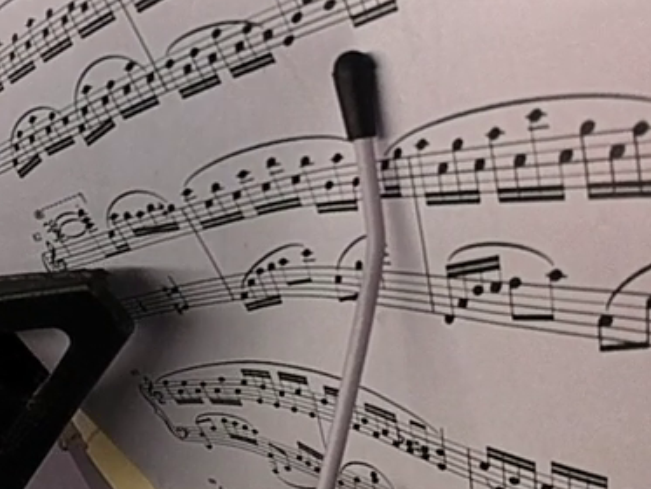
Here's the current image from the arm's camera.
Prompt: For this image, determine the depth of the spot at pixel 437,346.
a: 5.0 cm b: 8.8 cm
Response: b: 8.8 cm

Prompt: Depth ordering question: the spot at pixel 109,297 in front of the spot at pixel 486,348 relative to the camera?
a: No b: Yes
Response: a: No

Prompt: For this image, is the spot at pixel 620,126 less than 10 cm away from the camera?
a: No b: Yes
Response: b: Yes

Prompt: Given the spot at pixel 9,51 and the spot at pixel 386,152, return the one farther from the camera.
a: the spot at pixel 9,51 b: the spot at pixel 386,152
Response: a: the spot at pixel 9,51

